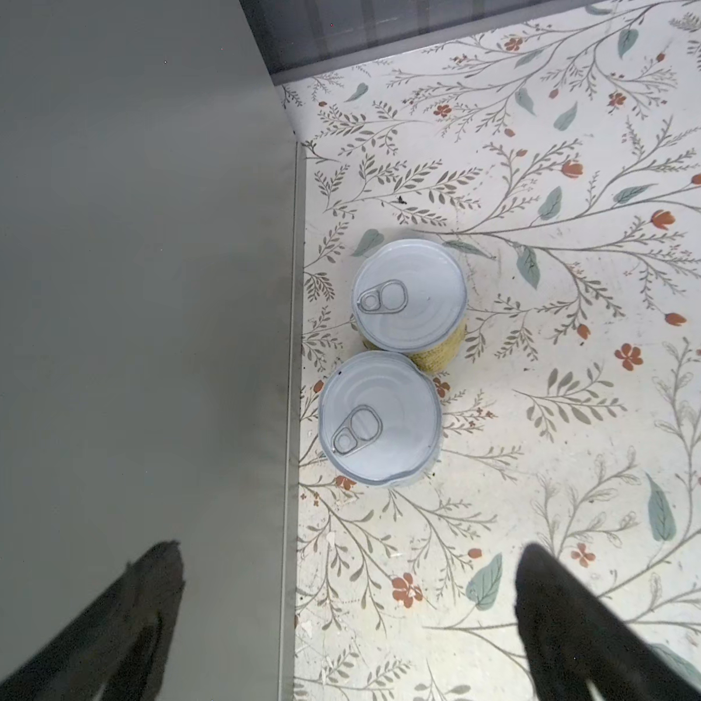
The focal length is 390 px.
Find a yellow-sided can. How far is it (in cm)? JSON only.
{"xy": [409, 285], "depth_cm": 25.5}
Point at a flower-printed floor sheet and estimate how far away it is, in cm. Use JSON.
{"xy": [662, 166], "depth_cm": 30.3}
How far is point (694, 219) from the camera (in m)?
0.285
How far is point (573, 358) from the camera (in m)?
0.275
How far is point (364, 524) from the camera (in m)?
0.272
